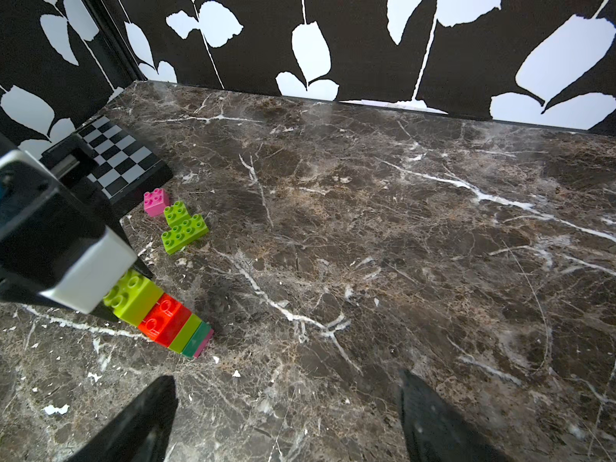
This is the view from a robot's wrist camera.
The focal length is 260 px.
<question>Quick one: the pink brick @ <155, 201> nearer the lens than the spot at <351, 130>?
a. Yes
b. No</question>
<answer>a</answer>
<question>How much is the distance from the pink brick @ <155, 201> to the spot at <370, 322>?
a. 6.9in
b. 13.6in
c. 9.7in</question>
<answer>b</answer>
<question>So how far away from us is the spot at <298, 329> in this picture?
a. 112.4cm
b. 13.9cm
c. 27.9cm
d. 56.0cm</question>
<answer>c</answer>
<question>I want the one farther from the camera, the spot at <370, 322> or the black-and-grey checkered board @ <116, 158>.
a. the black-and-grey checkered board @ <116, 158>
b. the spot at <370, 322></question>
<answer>a</answer>
